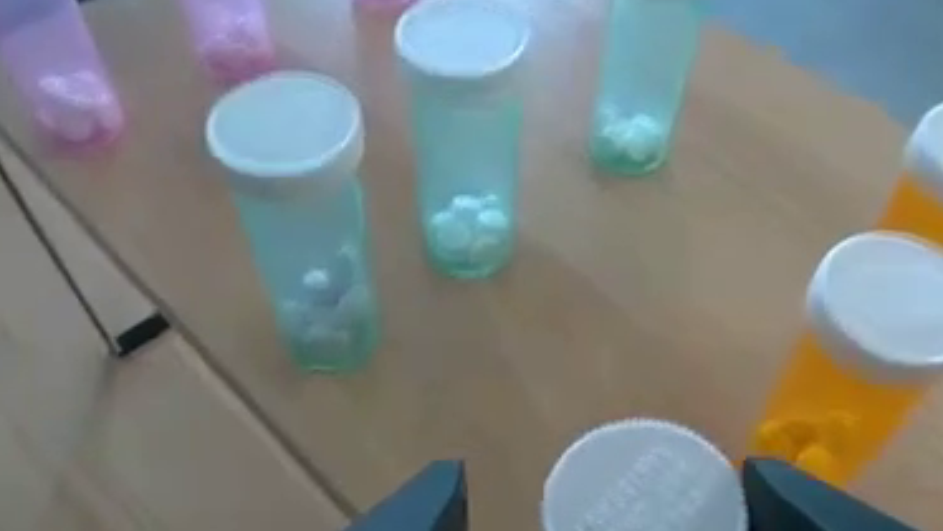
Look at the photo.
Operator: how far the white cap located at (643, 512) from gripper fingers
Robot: 1.0 centimetres
